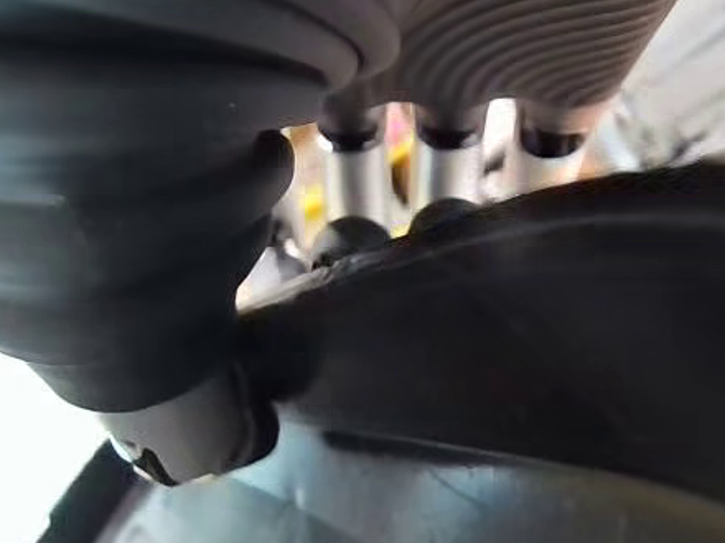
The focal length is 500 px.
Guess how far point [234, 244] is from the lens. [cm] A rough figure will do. Roughly 7 centimetres.
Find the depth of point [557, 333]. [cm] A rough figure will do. Around 6 centimetres.
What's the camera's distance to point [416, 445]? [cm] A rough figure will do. It's about 9 centimetres away.
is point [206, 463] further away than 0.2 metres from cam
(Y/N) N.
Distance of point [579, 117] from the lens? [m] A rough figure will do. Its depth is about 0.10 metres.
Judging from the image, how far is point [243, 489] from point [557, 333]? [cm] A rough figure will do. Best guess: 9 centimetres.
